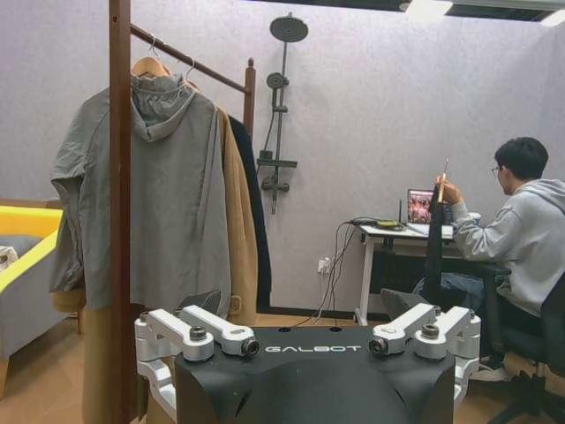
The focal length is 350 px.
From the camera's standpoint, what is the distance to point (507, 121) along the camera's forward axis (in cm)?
243.8

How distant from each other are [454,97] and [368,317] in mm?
1655

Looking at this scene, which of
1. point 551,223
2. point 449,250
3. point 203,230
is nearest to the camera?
point 203,230

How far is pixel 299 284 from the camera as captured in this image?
2595mm

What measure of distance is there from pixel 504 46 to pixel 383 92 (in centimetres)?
88.2

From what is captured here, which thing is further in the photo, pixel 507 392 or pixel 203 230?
pixel 507 392

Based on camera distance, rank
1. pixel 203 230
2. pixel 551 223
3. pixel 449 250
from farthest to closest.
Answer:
pixel 449 250 > pixel 551 223 > pixel 203 230

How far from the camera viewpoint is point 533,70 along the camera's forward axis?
2394mm

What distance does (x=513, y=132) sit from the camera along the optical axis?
2.427 meters

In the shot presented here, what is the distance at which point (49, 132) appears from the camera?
2.695 m

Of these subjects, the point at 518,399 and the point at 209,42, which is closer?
the point at 518,399

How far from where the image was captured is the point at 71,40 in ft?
8.692

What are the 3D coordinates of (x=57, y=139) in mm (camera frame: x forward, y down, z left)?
(2651, -598, 1733)

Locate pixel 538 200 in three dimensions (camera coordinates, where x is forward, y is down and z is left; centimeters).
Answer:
(142.4, -6.7, -105.1)

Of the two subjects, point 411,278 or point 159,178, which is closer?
point 159,178

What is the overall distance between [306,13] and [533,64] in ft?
5.288

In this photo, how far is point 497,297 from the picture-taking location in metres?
1.474

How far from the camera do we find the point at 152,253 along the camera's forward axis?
3.226ft

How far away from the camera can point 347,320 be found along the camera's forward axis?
2530mm

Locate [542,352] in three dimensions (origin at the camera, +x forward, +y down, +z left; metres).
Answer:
(1.363, 0.533, -1.023)

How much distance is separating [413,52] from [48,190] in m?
2.912

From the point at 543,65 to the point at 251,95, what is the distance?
7.079 feet

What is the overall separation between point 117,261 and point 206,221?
0.809 feet
